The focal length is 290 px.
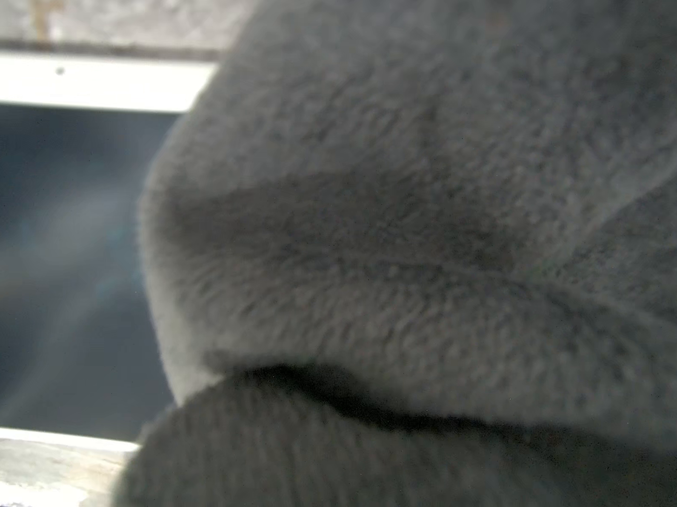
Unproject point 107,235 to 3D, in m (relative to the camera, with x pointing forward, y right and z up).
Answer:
(0.083, -0.064, 0.005)

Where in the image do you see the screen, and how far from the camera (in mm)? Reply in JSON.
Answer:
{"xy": [42, 263], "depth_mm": 89}

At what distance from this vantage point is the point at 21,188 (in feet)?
0.254

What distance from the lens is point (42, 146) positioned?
72 millimetres

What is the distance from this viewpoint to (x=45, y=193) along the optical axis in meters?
0.078

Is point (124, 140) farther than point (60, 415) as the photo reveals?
No

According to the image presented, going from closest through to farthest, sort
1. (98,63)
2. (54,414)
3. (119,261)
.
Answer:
(98,63) < (119,261) < (54,414)

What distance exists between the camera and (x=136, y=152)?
0.071m

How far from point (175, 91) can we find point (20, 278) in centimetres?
7.9

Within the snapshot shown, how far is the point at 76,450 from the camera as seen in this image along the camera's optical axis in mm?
147

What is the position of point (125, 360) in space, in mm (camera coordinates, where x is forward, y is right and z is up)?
(109, -77, -36)

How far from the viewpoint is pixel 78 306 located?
0.097 meters

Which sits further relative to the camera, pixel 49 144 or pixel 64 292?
pixel 64 292

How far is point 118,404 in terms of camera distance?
124mm

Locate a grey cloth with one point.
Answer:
(395, 220)

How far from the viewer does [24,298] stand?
0.318 feet

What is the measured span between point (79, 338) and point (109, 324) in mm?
15

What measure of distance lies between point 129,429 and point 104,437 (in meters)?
0.018

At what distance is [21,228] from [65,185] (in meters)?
0.022
